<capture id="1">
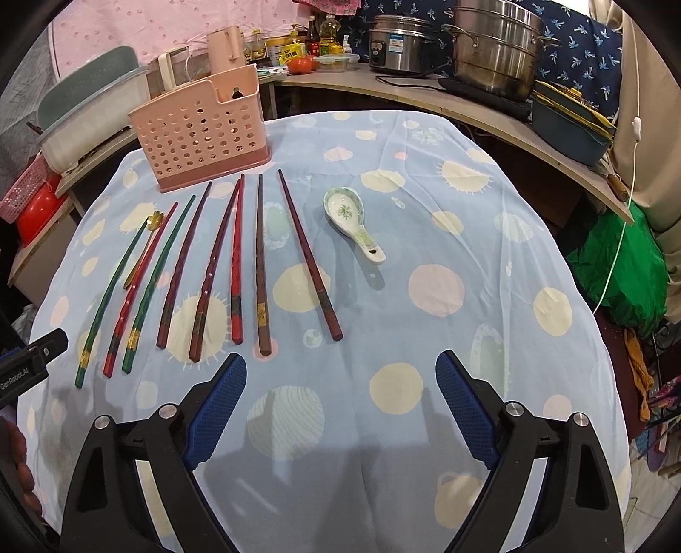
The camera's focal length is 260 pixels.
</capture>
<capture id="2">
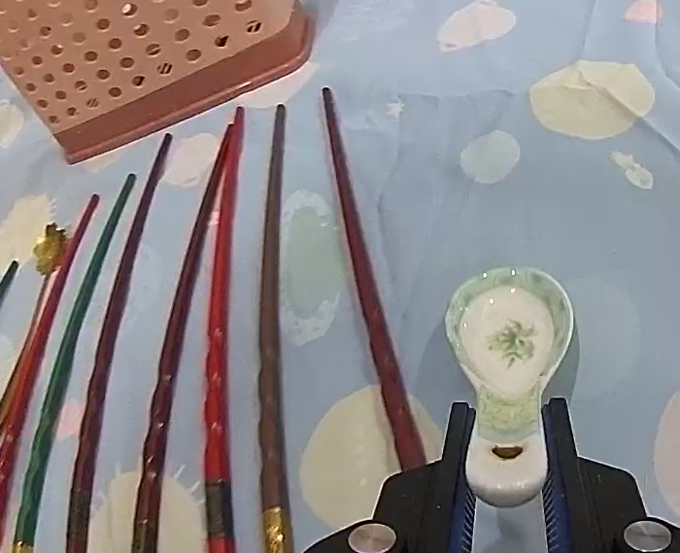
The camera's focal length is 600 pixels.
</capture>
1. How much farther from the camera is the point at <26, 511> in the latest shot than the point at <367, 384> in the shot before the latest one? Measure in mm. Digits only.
57
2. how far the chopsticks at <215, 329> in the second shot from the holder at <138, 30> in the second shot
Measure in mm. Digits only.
183
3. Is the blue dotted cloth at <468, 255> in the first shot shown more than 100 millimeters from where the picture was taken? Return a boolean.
true
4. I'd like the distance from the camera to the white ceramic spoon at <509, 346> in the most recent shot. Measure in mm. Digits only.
130
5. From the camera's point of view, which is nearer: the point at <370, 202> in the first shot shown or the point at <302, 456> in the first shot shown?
point at <302, 456> in the first shot shown
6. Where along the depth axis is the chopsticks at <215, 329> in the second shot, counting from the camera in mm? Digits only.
226
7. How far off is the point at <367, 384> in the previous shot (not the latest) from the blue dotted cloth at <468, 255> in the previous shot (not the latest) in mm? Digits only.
142
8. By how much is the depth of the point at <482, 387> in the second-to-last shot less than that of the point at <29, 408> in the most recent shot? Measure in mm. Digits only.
174
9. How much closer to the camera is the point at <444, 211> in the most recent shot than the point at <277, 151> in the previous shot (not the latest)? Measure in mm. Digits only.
133
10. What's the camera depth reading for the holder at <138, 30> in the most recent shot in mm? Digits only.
303
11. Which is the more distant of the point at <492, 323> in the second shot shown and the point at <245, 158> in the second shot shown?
point at <245, 158> in the second shot shown
